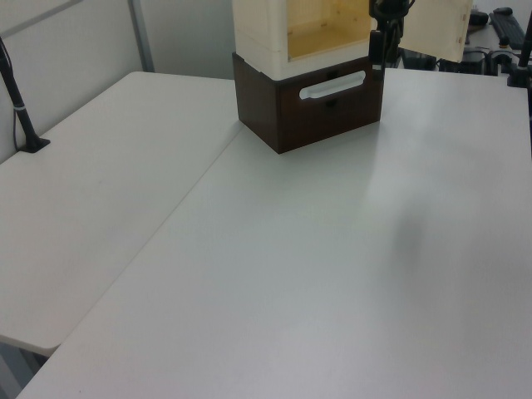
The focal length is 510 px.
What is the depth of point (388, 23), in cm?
95.3
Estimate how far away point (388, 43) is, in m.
0.974
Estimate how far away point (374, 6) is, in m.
0.948
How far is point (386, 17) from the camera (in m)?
0.946
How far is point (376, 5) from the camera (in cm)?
94.4
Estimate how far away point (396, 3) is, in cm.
92.8
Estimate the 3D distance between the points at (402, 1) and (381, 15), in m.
0.043
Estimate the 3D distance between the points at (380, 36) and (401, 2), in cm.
7.2
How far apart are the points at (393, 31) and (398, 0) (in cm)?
6.2
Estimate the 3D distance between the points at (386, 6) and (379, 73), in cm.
12.5
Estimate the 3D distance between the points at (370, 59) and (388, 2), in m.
0.104
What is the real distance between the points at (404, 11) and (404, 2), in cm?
1.6
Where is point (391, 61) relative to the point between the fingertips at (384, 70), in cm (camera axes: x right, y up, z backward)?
2.2, 2.5, -2.8
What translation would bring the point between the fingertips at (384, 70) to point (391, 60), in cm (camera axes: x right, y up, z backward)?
2.2, 2.8, -2.6
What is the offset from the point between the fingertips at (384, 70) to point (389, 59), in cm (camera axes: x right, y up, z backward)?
1.7, 3.0, -2.7
